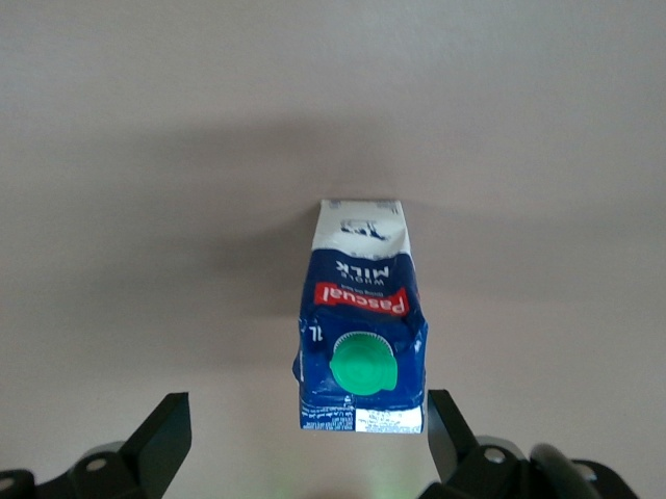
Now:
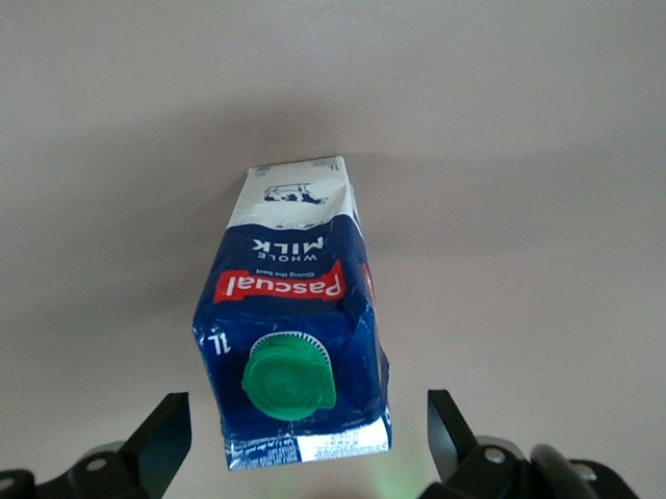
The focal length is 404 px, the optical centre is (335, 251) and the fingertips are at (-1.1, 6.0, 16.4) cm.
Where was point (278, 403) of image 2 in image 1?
[352, 381]
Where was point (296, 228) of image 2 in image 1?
[366, 257]
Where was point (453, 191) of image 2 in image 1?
[488, 244]
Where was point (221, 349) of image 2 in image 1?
[316, 337]
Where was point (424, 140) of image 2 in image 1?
[470, 198]
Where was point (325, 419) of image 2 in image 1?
[381, 400]
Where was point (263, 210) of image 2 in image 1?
[341, 239]
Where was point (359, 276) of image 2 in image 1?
[417, 301]
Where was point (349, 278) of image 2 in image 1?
[411, 301]
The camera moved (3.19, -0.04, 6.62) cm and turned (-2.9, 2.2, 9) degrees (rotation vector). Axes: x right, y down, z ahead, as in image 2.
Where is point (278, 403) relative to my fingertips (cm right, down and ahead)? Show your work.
Same point in image 1: (352, 381)
Lens distortion: small
Corrected for the turn = (352, 381) rotated by (2.9, -2.2, -9) degrees = (355, 356)
Parallax in x = 355 − 278 = 77 px
Pixels from centre = 355 − 335 = 20 px
Depth = (focal length × move right − pixels from centre × move ahead) ÷ parallax = (404 × 3.19 − 20 × 6.62) ÷ 77 = (1288.76 − 132.4) ÷ 77 = 1156.36 ÷ 77 = 15.0 cm
Right of the camera = (x − centre x) × depth ÷ focal length = (278 − 335) × 15.0 ÷ 404 = -2.1 cm
Down from the camera = (y − centre y) × depth ÷ focal length = (403 − 251) × 15.0 ÷ 404 = 5.6 cm
From the fingertips = (right, down, depth) − fingertips = (-2.1, 5.6, 15.0) − (-1.1, 6.0, 16.4) = (-1.0, -0.4, -1.4) cm
Between the fingers? yes
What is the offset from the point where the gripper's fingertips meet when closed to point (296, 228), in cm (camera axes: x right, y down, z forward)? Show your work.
Same point in image 1: (366, 257)
Lens distortion: small
Corrected for the turn = (366, 257) rotated by (2.9, -2.2, -9) degrees = (349, 233)
Parallax in x = 349 − 296 = 53 px
Pixels from centre = 349 − 335 = 14 px
Depth = (focal length × move right − pixels from centre × move ahead) ÷ parallax = (404 × 3.19 − 14 × 6.62) ÷ 53 = (1288.76 − 92.68) ÷ 53 = 1196.08 ÷ 53 = 22.6 cm
Right of the camera = (x − centre x) × depth ÷ focal length = (296 − 335) × 22.6 ÷ 404 = -2.2 cm
Down from the camera = (y − centre y) × depth ÷ focal length = (228 − 251) × 22.6 ÷ 404 = -1.3 cm
From the fingertips = (right, down, depth) − fingertips = (-2.2, -1.3, 22.6) − (-1.1, 6.0, 16.4) = (-1.1, -7.3, 6.2) cm
Between the fingers? no
